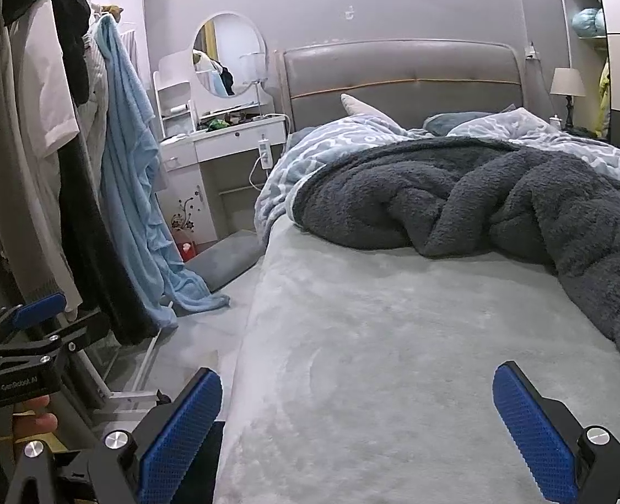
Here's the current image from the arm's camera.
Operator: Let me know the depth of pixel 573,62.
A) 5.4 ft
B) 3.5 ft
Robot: A
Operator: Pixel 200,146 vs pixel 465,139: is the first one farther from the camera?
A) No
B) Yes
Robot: B
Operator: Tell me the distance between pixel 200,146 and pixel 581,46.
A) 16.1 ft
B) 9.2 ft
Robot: B
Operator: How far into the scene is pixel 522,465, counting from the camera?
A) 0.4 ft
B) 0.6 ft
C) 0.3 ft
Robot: B
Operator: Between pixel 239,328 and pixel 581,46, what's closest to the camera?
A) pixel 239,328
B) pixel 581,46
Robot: A
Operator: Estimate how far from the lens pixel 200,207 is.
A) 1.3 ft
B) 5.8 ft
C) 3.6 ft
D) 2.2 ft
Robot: B
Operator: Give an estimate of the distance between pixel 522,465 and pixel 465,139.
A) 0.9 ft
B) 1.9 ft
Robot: B
